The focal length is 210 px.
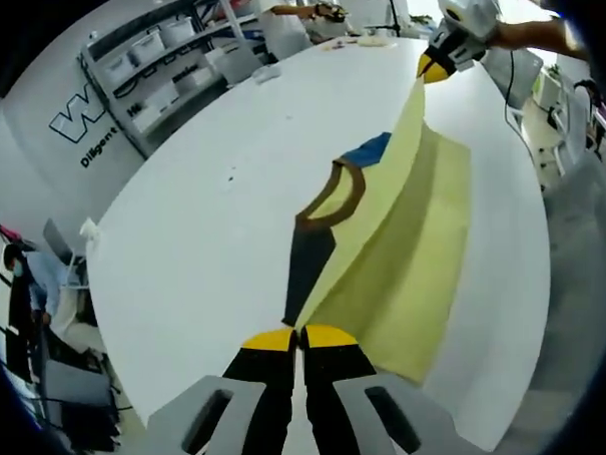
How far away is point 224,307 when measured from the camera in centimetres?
25.0

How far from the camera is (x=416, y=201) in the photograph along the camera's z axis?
0.26m

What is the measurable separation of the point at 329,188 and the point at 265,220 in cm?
10.5

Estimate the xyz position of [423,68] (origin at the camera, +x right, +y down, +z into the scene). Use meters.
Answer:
(0.177, -0.234, 0.209)

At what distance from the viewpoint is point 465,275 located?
19.2 centimetres

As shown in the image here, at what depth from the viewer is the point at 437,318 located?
17.7cm

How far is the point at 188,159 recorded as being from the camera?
1.682ft

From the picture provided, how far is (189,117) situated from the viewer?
79.41 inches

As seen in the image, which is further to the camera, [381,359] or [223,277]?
[223,277]

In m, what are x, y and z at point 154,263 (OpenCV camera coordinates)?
(-0.283, 0.068, 0.331)

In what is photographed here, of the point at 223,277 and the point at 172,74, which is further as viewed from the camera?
the point at 172,74

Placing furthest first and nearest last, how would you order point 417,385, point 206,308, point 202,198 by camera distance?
point 202,198 > point 206,308 > point 417,385

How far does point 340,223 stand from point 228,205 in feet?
0.65

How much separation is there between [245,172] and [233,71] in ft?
6.62

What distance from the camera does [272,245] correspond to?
0.934 ft

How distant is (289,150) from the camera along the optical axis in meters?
0.39

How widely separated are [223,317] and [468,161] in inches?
17.80

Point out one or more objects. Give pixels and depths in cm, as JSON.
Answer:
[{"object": "white table", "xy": [209, 229], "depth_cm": 33.4}, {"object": "garment", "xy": [400, 259], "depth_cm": 21.8}]
